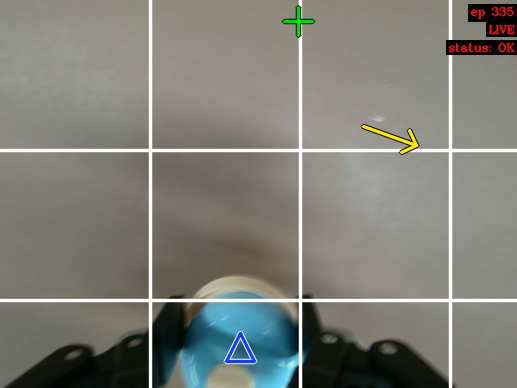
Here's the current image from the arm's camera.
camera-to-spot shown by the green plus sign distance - 19.1 cm
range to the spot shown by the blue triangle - 13.7 cm
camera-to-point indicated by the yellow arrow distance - 19.3 cm
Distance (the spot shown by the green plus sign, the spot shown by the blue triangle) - 18.5 cm
